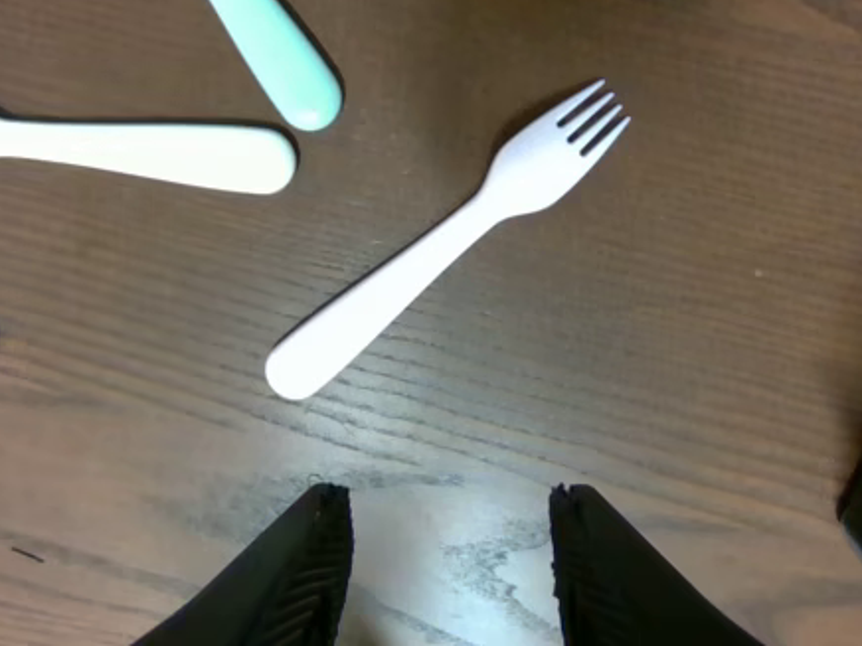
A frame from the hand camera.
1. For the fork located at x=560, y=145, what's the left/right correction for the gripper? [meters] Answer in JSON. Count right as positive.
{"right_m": 0.040}
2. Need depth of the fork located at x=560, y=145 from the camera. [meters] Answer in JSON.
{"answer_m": 0.216}
